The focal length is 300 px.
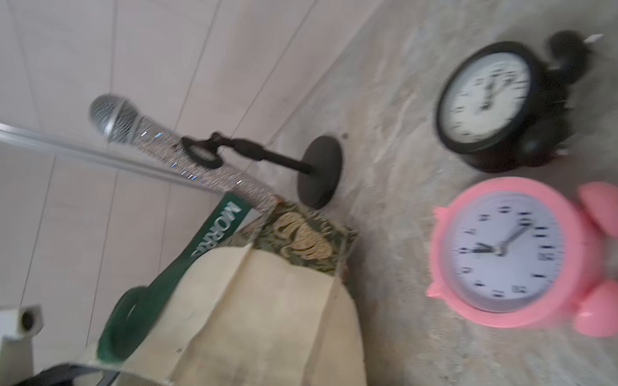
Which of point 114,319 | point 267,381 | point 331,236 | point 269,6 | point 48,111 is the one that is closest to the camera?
point 267,381

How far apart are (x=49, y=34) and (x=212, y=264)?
469 mm

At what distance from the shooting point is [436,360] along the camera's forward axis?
26.2 cm

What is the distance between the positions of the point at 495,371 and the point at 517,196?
0.129 meters

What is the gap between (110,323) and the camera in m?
0.288

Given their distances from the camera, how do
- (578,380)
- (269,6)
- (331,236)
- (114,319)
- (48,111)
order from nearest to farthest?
(578,380) → (114,319) → (331,236) → (269,6) → (48,111)

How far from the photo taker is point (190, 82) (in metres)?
0.612

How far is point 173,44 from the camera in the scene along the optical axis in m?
0.544

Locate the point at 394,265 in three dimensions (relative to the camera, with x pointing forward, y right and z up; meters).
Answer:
(0.330, 0.096, -0.078)

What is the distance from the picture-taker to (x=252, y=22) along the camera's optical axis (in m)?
0.514

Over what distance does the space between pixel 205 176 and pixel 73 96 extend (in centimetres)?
42.4

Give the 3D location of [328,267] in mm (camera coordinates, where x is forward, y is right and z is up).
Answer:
(336, 22, -81)

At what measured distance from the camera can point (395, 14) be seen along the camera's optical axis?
0.421 m

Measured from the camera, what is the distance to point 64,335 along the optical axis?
668 millimetres

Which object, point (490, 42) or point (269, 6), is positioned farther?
point (269, 6)

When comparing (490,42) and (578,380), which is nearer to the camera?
(578,380)

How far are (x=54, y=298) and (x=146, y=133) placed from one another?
0.584 m

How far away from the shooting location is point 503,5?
11.54 inches

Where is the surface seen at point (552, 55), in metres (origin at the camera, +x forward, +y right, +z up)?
(0.232, 0.179, 0.093)

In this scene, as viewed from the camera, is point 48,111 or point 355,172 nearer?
point 355,172

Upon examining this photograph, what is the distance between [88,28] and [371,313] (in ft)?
1.916

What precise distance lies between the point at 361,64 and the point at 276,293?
0.334 metres

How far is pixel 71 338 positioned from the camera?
0.672 meters
